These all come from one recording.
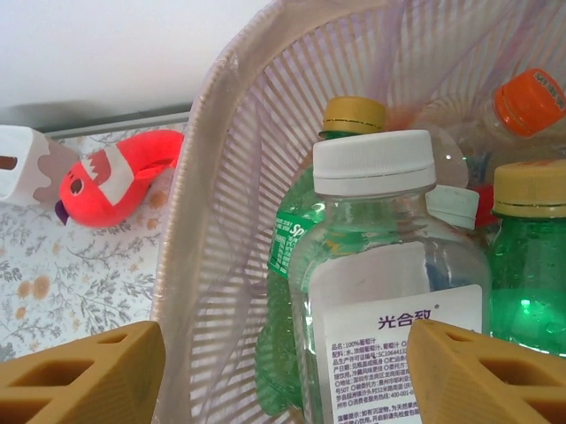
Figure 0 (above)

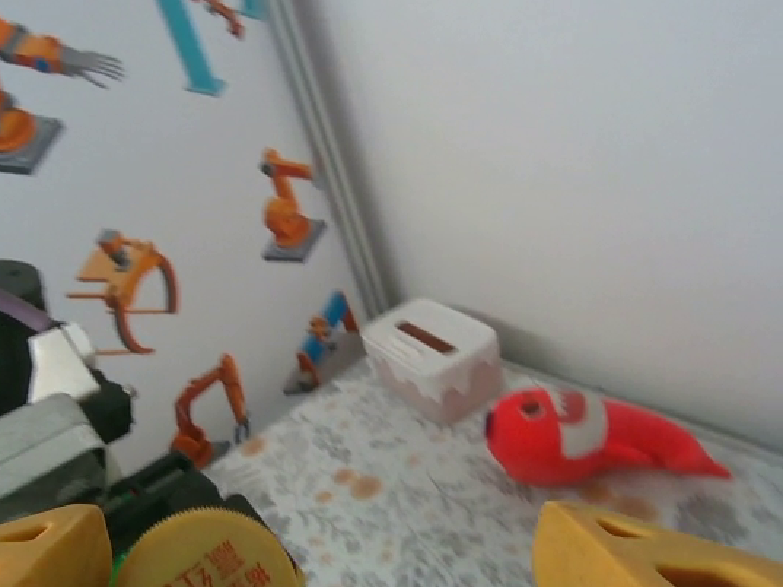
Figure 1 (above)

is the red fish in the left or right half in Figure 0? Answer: left
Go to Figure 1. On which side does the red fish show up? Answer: right
